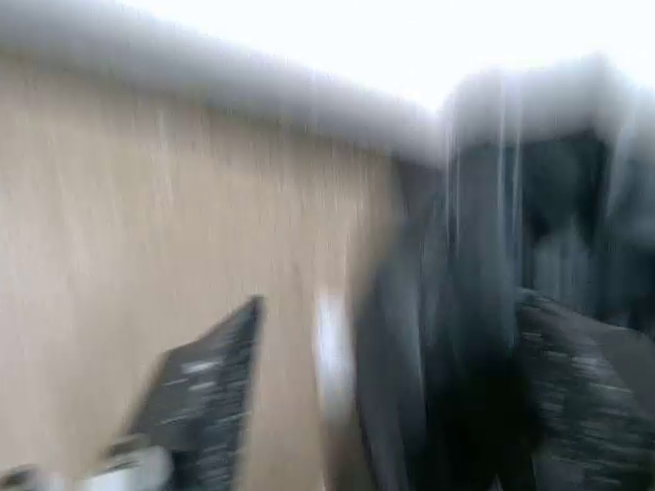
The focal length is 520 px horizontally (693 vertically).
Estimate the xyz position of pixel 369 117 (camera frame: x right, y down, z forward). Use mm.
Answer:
(44, -98, 533)

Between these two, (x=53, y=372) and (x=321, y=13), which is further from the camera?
(x=321, y=13)

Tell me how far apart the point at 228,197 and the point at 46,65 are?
0.653 ft

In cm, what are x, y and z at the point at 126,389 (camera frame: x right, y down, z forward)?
(-16.2, 8.7, 41.5)

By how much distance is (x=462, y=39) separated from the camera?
18.68 inches

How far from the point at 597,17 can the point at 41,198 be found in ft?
1.677

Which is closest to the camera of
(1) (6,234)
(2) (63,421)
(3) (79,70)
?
(2) (63,421)

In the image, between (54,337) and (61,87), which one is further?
(61,87)

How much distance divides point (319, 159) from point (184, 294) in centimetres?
18.5

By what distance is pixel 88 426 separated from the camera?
39.4cm

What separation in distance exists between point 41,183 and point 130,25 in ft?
0.447

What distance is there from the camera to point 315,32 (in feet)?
1.582

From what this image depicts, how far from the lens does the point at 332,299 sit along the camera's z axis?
502 mm

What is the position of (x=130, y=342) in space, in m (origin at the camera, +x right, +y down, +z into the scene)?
(-0.165, 0.062, 0.434)

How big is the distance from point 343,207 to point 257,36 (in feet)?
0.512

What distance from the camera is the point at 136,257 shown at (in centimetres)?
47.2

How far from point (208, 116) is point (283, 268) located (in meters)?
0.147

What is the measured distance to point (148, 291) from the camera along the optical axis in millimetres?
459

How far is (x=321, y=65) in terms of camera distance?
0.503 meters

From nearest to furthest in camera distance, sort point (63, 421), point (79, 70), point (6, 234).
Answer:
point (63, 421) → point (6, 234) → point (79, 70)

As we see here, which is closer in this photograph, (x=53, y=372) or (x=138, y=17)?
(x=53, y=372)

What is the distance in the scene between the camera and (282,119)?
54.2 cm

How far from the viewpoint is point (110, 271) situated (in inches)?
18.10
